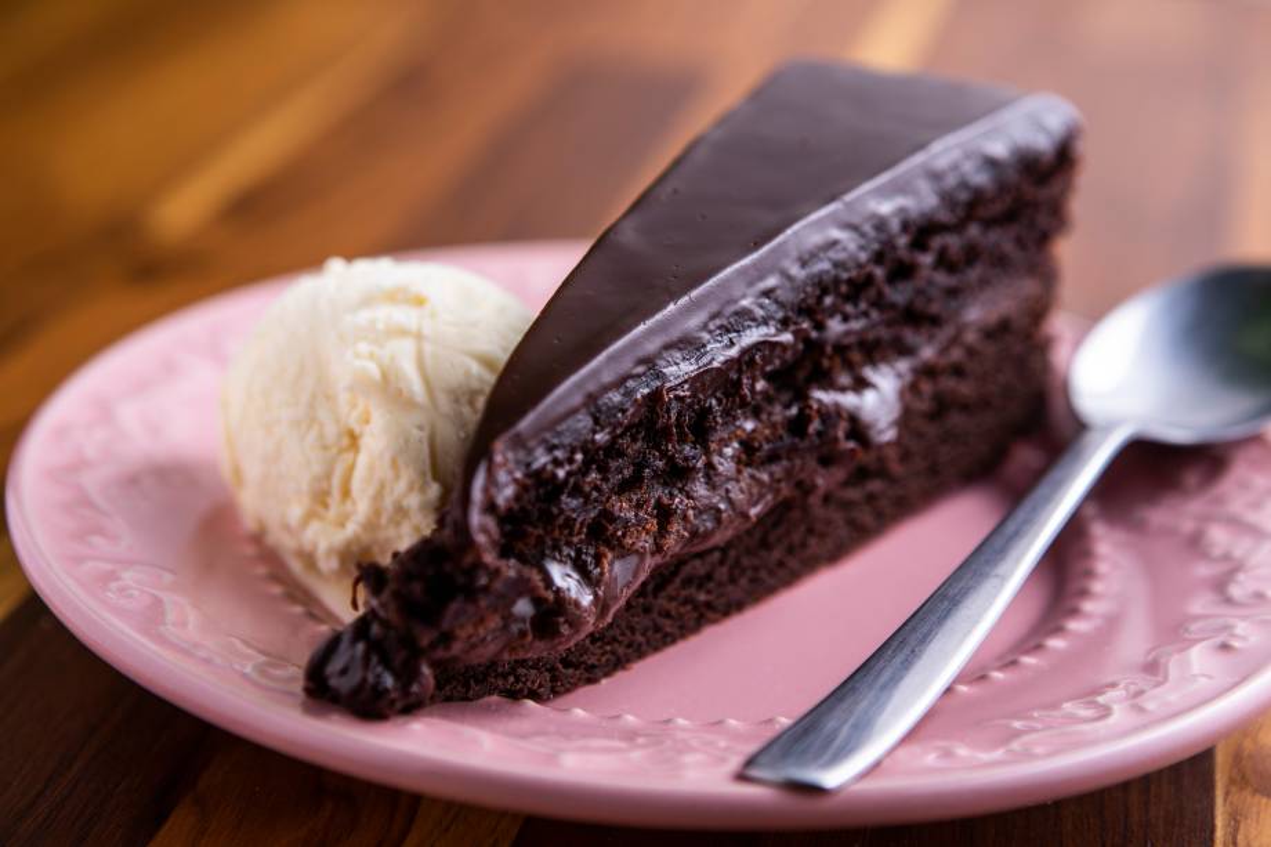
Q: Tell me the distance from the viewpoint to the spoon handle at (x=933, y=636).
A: 30.7 cm
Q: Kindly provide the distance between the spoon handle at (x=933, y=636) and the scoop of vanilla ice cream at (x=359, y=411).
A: 9.7 cm
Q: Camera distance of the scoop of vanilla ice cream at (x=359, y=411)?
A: 33.2 cm
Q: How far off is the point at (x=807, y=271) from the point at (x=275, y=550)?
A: 10.1 cm
